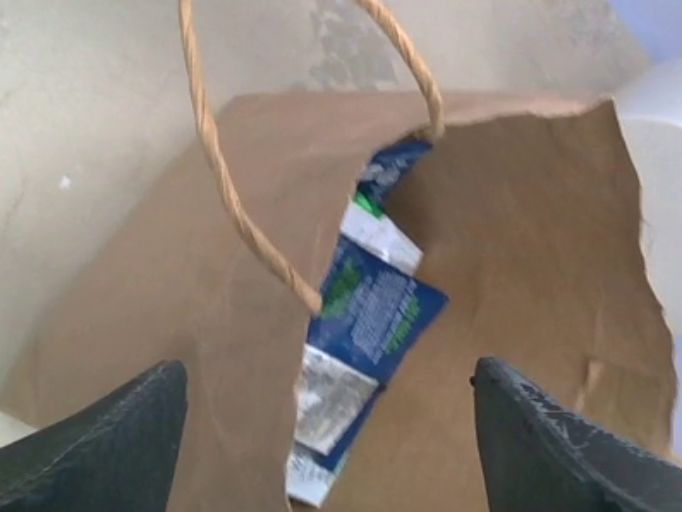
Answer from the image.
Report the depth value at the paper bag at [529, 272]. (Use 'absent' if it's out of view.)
The paper bag at [529, 272] sits about 36.0 cm away.
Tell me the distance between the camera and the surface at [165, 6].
Looks like 45.9 cm.
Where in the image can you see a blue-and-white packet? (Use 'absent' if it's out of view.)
[366, 323]
